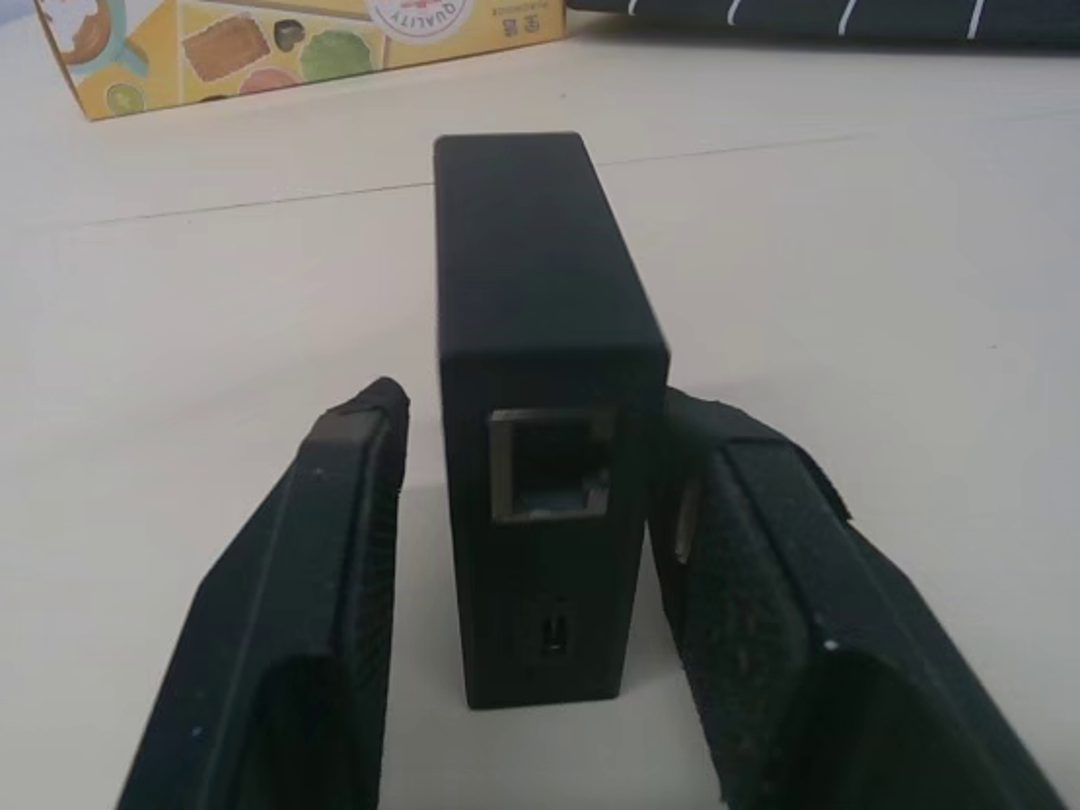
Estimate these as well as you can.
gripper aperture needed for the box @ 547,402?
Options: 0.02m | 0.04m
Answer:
0.02m
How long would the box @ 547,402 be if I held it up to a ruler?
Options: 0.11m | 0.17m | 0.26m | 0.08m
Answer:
0.08m
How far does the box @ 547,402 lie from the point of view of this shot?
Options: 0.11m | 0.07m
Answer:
0.07m
